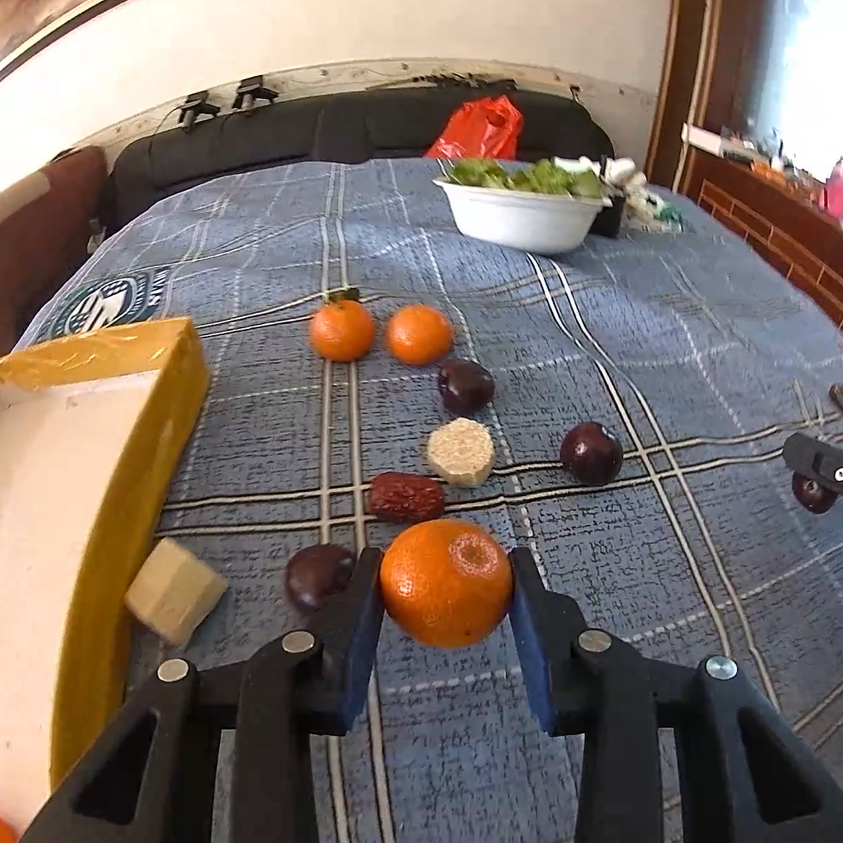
The distance separating the red date @ (405, 495) and the yellow box @ (175, 370) is roughly 13.1 centimeters.
In reality, the orange is 3.3 centimeters wide.
The distance from the camera to the orange comes out to 9.5 centimeters.
Looking at the beige cube and the red date, what sits nearer the lens is the beige cube.
Ranking the dark sofa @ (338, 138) and the red bag by depth, the farther comes out as the dark sofa.
